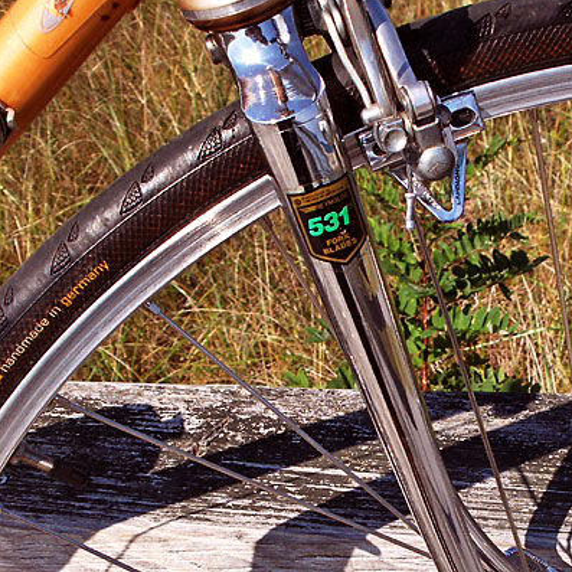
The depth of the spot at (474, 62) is 28.3 inches.
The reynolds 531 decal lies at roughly 27.8 inches from the camera.
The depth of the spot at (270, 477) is 39.0 inches.
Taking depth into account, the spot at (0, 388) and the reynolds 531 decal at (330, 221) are 7.2 inches apart.
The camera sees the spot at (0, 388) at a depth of 30.7 inches.
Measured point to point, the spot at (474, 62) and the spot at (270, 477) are 13.6 inches apart.
